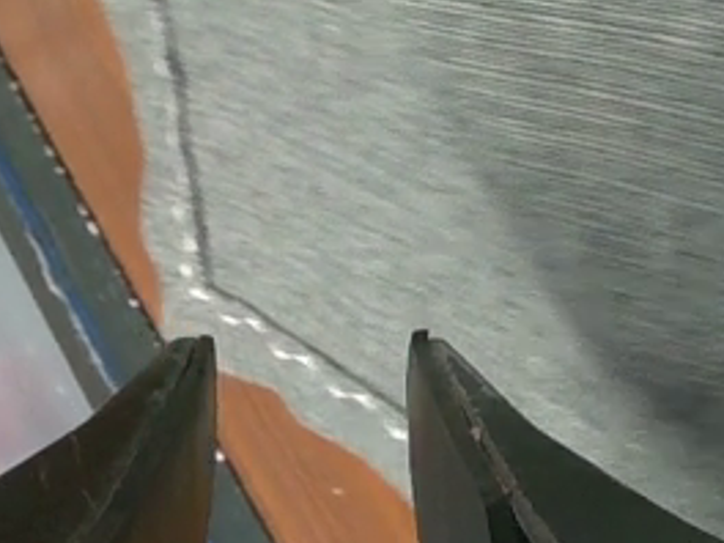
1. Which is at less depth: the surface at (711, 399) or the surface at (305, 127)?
The surface at (711, 399).
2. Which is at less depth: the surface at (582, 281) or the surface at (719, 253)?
The surface at (719, 253).
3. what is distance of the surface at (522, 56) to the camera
157mm.
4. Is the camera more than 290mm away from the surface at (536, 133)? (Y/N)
N.
